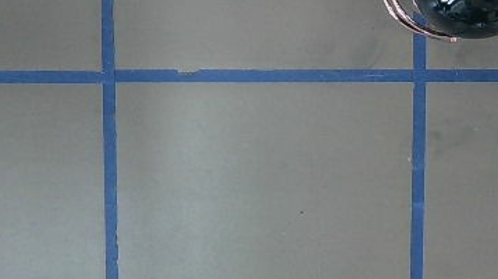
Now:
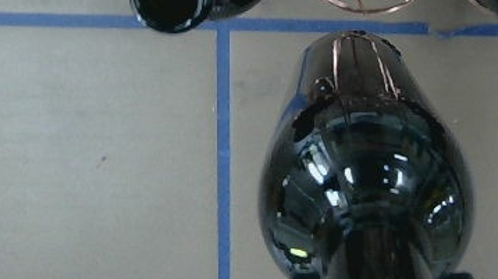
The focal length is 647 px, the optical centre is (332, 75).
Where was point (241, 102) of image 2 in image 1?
[435, 152]
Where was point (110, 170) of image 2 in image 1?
[306, 223]
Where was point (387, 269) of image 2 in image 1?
moved
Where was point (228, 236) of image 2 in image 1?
out of view
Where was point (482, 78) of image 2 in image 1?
out of view
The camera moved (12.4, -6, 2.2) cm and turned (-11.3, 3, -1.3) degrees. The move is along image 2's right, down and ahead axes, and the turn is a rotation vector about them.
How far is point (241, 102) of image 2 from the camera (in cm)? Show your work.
Same point in image 1: (435, 152)
Lens distortion: small
With the camera's turn undone = (435, 152) rotated by (11.3, -3, 1.3) degrees = (400, 26)
Disparity in x = 400 - 241 = 159 px
Pixels from centre = 400 - 332 = 68 px
Depth = (focal length * move right - pixels from centre * move ahead) / disparity = (647 * 12.4 - 68 * 2.2) / 159 = (8022.8 - 149.6) / 159 = 7873.2 / 159 = 49.5 cm
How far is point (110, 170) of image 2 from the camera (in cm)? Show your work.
Same point in image 1: (306, 223)
Lens distortion: small
With the camera's turn undone = (306, 223) rotated by (11.3, -3, 1.3) degrees = (271, 92)
Disparity in x = 271 - 110 = 161 px
Pixels from centre = 271 - 332 = -61 px
Depth = (focal length * move right - pixels from centre * move ahead) / disparity = (647 * 12.4 - (-61) * 2.2) / 161 = (8022.8 - (-134.2)) / 161 = 8157 / 161 = 50.7 cm
